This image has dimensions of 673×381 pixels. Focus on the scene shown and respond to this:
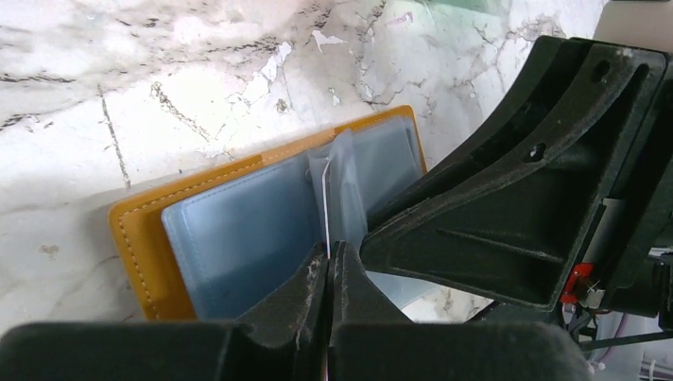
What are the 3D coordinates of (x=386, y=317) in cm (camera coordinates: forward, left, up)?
(7.9, -1.0, -2.5)

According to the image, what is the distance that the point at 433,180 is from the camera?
0.178m

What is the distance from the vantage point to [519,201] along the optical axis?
0.150 metres

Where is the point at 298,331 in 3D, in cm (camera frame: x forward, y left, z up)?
(7.0, 0.6, -2.4)

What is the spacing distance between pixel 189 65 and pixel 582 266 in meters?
0.164

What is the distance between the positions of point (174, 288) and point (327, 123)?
96 millimetres

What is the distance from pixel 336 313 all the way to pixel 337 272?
2.7 centimetres

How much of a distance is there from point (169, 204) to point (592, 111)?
13.8 cm

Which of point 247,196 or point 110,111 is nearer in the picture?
point 110,111

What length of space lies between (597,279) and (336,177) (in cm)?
11.3

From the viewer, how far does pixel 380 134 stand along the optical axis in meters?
0.199

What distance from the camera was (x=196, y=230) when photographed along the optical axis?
133mm

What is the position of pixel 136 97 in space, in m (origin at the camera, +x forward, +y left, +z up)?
(0.133, 0.064, 0.029)

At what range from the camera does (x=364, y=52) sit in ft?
0.664

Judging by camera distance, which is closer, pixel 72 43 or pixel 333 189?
pixel 72 43

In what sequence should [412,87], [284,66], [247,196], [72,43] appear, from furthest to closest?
[412,87] → [284,66] → [247,196] → [72,43]

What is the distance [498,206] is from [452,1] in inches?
6.41

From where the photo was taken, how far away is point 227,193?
0.143m

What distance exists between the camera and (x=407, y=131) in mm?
212

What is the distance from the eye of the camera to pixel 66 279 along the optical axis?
0.121m

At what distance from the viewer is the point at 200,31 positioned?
0.482 feet

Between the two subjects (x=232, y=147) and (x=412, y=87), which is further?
(x=412, y=87)

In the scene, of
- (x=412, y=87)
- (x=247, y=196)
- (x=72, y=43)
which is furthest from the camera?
(x=412, y=87)
